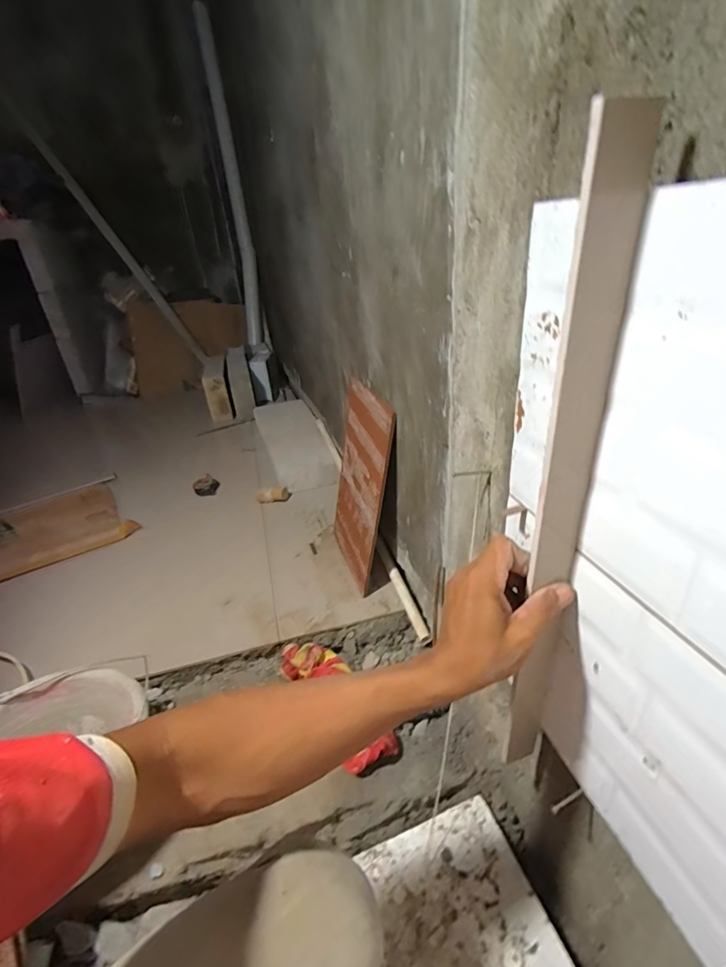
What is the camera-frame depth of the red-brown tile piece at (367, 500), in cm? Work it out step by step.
Edges: (374, 392), (356, 583)
Real size parallel to the image plane ≈ 40.5 cm
Size in the image = √((374 - 356)² + (583 - 392)²) = 192 px
Focal length ≈ 450 px
Depth = focal length × real size / size in the image = 450 × 40.5 / 192 = 94.9 cm
